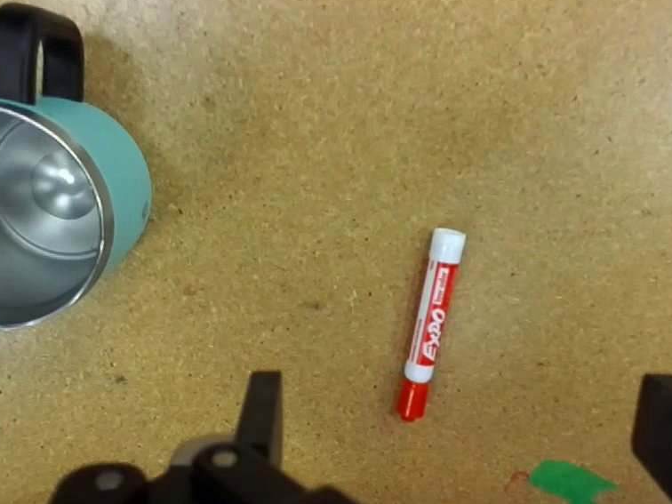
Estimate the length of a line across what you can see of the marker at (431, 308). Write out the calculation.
Physical size ≈ 12.0 cm
Edges: (404, 421), (450, 229)
Size in the image = √((450 - 404)² + (421 - 229)²) = 197 px
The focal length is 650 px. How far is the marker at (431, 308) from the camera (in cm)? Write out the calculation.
Depth = focal length · physical size / size in the image = 650 · 12.0 / 197 = 39.6 cm
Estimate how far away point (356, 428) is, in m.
0.416
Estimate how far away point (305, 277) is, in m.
0.380
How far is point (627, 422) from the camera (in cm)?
43.3
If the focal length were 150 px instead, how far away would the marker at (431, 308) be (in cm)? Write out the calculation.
Depth = focal length · physical size / size in the image = 150 · 12.0 / 197 = 9.1 cm
